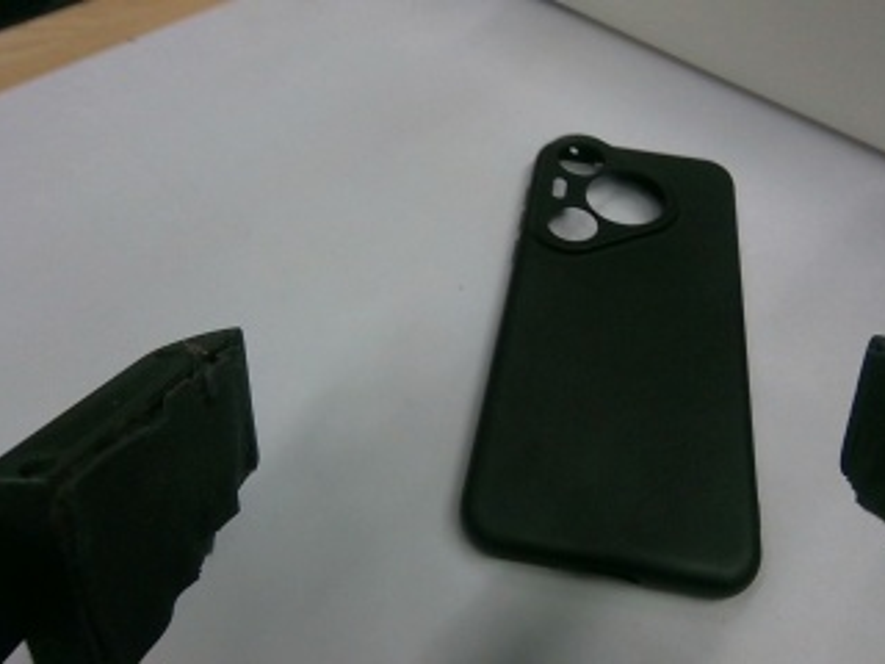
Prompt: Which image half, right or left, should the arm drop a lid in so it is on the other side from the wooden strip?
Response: right

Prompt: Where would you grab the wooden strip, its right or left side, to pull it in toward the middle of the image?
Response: right

